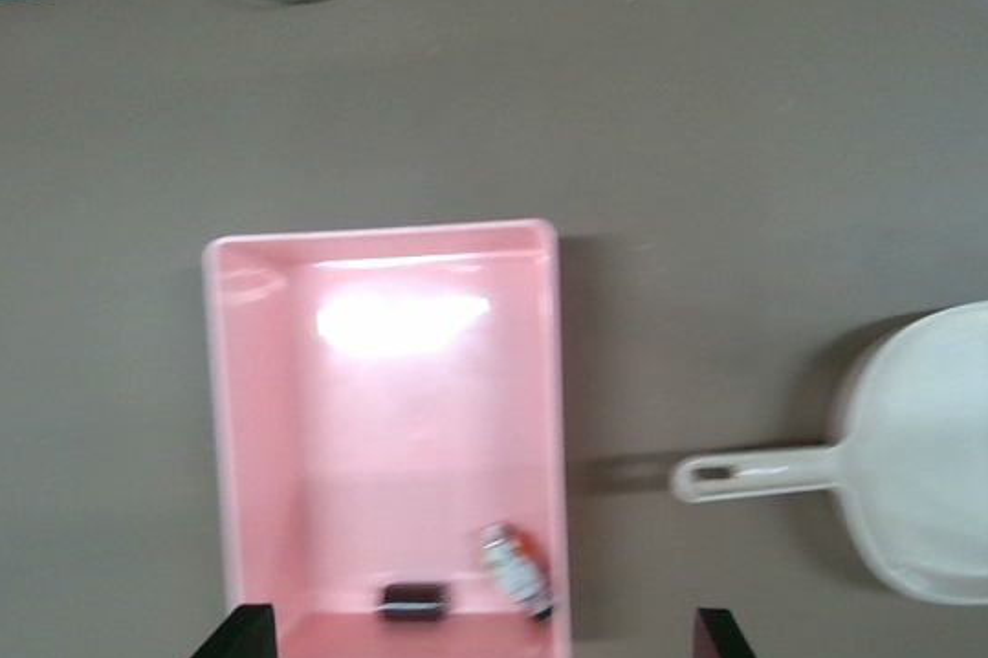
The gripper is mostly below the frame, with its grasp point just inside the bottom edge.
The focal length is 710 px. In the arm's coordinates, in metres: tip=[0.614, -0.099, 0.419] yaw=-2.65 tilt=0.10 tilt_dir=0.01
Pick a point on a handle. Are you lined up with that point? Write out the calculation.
Handle: at (754, 473)
Going straight down, the gripper lands at: (560, 448)
Offset right in the image ≈ 0.144 m
Offset up in the image ≈ -0.026 m
Image right, in the arm's axes = (cos(yaw), sin(yaw)) = (cos(-2.65), sin(-2.65)) = (-0.882, -0.472)
Image up, in the arm's axes = (-sin(yaw), cos(yaw)) = (0.472, -0.882)
Move = offset right * image right + offset up * image up = 0.144 * (-0.882, -0.472) + (-0.026) * (0.472, -0.882) = (-0.139, -0.045) m
Target = tip + move = (0.614, -0.099) + (-0.139, -0.045) = (0.475, -0.144) m
Length of the move = sqrt((-0.139)^2 + (-0.045)^2) = 0.146 m
Lined up (within 0.02 m)? 0.146 >= 0.02, so no
